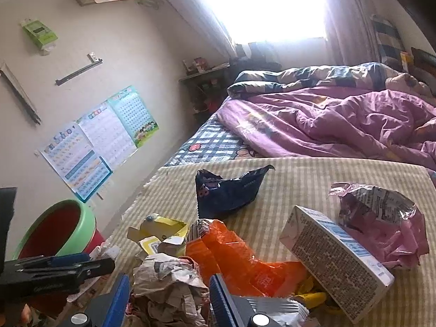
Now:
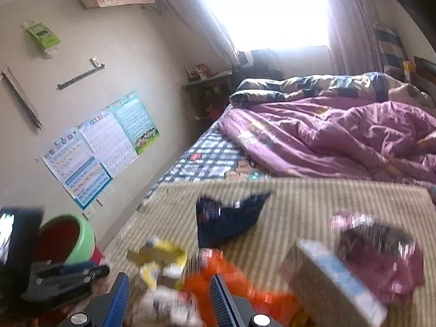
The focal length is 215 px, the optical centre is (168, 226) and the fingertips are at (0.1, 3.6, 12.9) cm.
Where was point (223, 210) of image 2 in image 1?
[222, 182]
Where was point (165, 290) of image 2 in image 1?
[166, 256]
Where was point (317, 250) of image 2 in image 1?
[318, 217]
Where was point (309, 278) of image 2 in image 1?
[311, 241]
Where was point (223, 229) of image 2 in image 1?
[223, 204]
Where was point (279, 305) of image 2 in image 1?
[283, 273]
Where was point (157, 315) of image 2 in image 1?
[158, 277]
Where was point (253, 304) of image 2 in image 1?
[256, 274]
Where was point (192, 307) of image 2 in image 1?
[194, 271]
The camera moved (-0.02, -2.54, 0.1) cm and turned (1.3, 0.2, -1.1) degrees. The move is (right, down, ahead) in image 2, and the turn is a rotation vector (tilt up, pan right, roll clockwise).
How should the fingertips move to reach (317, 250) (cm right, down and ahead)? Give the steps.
Match in image 1: (318, 217)
Lens distortion: too large to triangulate
Estimated depth ≈ 15.7 cm
Right of the camera ≈ 13.3 cm
Down from the camera ≈ 2.2 cm
From the fingertips = (right, down, depth) − fingertips = (13.3, 2.2, 15.7) − (0.1, 3.6, 12.9) = (13.2, -1.4, 2.8) cm
Between the fingers? no
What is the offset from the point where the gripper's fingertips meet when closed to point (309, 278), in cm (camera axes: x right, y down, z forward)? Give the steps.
Match in image 1: (311, 241)
Lens distortion: too large to triangulate
Estimated depth ≈ 14.8 cm
Right of the camera ≈ 11.8 cm
Down from the camera ≈ 4.3 cm
From the fingertips = (right, down, depth) − fingertips = (11.8, 4.3, 14.8) − (0.1, 3.6, 12.9) = (11.7, 0.7, 1.9) cm
Between the fingers? no
